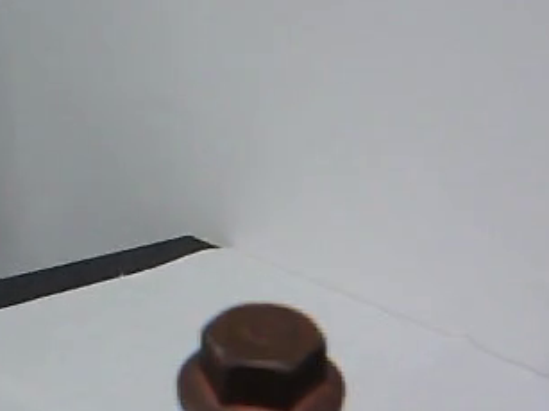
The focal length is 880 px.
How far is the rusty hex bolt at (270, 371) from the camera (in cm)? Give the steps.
Actual size ≈ 1.8 cm
Edge pixels: (181, 371), (338, 371)
Size in the image = 338 - 181 = 157 px
Distance from the camera = focal length · actual size / size in the image = 880 · 1.8 / 157 = 10.1 cm
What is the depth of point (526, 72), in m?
0.68
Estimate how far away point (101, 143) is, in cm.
99.1
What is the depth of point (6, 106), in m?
1.08
